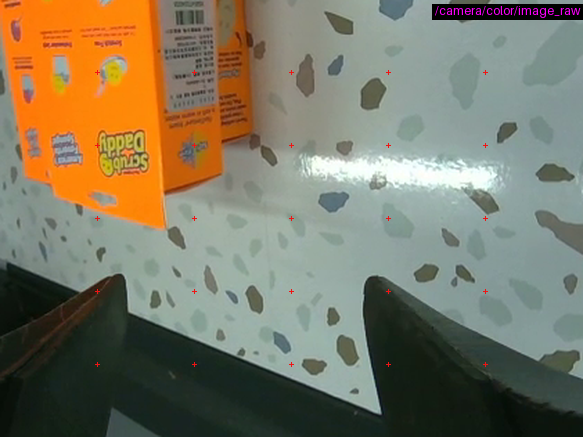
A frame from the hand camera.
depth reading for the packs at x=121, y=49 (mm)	236
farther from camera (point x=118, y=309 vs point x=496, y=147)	point x=496, y=147
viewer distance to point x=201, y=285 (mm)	384
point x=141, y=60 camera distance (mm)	231
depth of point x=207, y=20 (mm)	247
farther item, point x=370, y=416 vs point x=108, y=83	point x=370, y=416
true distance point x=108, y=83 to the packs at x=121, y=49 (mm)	19
